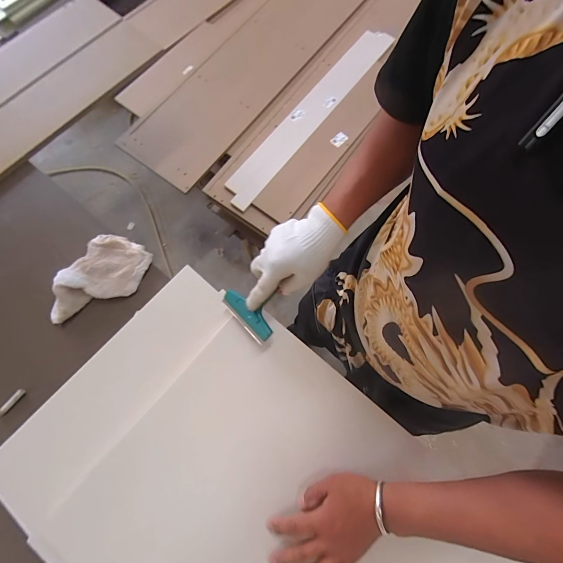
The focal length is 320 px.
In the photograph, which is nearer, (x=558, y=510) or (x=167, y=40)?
(x=558, y=510)

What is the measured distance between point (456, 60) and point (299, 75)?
4.037 feet

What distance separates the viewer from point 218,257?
4.626 feet

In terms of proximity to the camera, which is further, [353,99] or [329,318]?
[353,99]

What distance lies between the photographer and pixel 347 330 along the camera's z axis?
1.804 feet

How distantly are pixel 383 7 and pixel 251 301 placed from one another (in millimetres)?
1626

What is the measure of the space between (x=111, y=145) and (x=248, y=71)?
0.721m

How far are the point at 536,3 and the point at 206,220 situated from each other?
1364 millimetres

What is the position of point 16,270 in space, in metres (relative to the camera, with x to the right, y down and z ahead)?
(-0.639, -0.027, 0.767)

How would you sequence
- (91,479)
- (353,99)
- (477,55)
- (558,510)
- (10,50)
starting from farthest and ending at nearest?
(353,99) > (10,50) > (91,479) > (558,510) > (477,55)

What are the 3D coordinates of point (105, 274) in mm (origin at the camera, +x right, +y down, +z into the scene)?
(-390, -16, 703)

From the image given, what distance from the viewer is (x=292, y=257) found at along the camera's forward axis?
0.425 meters

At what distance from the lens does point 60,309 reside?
26.86 inches

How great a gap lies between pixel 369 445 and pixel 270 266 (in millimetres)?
302

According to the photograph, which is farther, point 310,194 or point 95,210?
point 95,210

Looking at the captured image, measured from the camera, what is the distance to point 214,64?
1229mm

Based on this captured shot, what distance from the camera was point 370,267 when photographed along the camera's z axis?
43.1 centimetres

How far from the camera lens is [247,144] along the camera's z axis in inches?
45.80

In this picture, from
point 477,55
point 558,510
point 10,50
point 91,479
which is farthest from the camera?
point 10,50

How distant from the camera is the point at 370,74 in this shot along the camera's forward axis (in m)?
1.215

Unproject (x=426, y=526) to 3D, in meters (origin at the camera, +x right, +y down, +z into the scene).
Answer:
(0.171, 0.290, 0.375)

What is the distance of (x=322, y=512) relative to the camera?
16.31 inches

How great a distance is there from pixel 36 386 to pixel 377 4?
6.153 ft
